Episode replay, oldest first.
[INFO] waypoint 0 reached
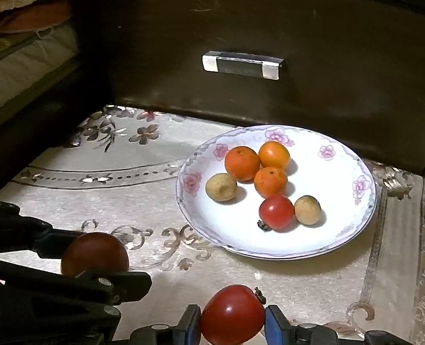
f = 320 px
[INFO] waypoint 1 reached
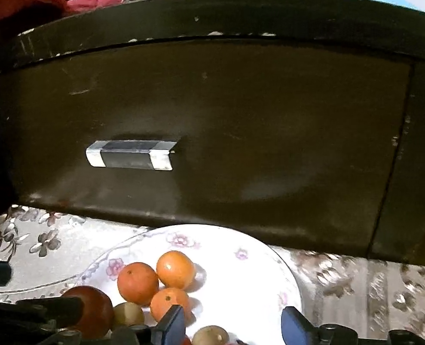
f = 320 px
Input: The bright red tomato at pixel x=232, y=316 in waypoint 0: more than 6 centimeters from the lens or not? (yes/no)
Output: Yes.
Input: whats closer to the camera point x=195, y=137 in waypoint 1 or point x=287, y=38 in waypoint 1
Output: Point x=287, y=38 in waypoint 1, it seems.
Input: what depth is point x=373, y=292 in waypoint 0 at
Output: Roughly 21.2 centimeters from the viewpoint.
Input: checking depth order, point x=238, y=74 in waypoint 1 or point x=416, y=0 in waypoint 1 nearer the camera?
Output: Should be point x=238, y=74 in waypoint 1.
